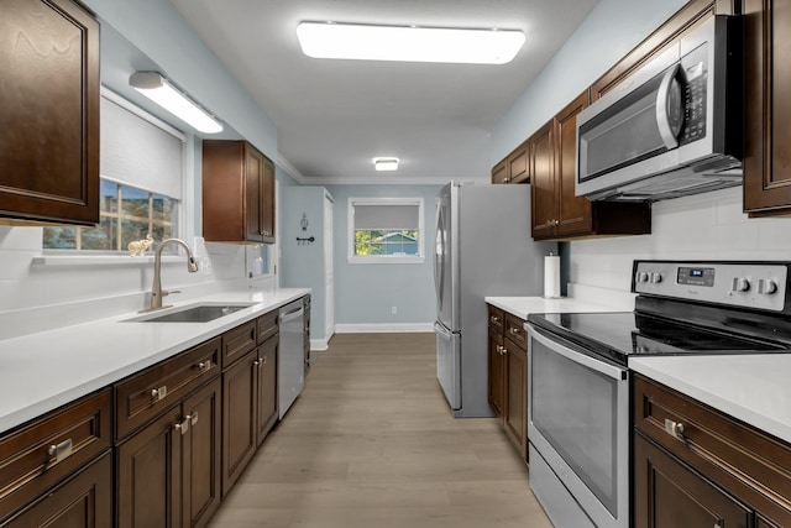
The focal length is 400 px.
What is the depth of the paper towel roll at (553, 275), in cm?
276.2
